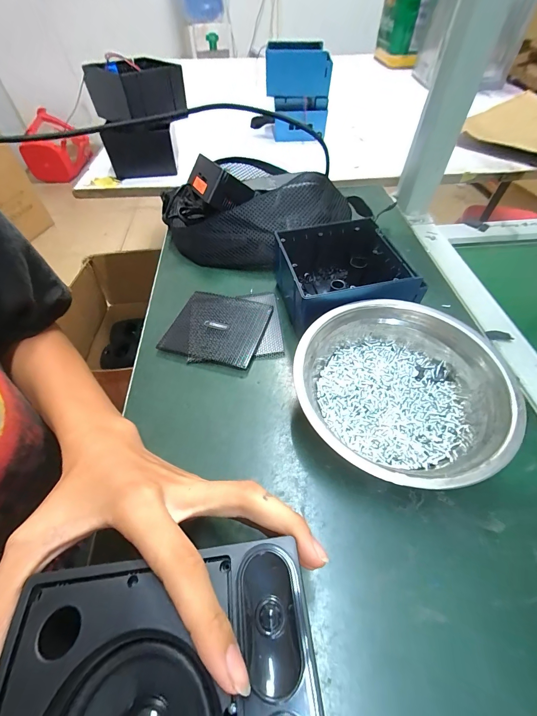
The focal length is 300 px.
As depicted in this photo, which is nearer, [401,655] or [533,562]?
[401,655]

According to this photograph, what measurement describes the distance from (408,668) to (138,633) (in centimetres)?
16.4

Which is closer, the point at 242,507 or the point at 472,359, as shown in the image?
the point at 242,507

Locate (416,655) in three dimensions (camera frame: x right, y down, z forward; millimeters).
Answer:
(92, 185, 185)

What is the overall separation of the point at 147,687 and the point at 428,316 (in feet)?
1.047

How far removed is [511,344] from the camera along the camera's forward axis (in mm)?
328

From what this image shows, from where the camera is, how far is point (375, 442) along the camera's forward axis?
0.827 feet

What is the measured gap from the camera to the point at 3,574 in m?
0.148

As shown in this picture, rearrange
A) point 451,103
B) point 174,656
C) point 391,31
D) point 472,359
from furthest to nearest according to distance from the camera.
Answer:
point 391,31 > point 451,103 > point 472,359 > point 174,656

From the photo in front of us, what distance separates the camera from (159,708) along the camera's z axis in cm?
13.8

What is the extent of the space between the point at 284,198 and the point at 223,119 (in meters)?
0.527

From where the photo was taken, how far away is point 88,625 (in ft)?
0.457

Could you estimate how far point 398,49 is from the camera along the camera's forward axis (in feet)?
4.132

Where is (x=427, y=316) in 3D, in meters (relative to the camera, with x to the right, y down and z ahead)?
(0.152, -0.039, 0.284)

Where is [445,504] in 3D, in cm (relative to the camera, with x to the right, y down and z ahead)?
(14.1, 11.6, 23.6)

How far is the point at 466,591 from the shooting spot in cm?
20.4

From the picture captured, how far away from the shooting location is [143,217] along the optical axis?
192.6cm

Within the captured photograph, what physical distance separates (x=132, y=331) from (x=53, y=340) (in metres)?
0.757

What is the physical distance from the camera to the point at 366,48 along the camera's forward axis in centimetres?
142.0

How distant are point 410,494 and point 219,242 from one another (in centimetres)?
37.1

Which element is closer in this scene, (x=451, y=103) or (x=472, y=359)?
(x=472, y=359)

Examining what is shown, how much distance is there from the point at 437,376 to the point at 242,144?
0.771 m

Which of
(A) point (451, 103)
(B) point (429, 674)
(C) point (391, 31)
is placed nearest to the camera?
(B) point (429, 674)
